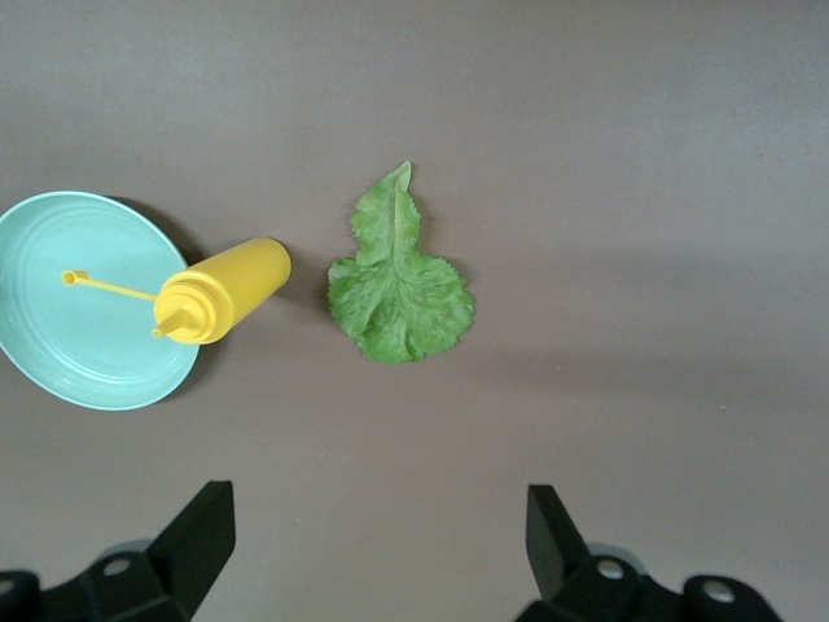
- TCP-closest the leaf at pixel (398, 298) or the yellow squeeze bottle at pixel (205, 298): the yellow squeeze bottle
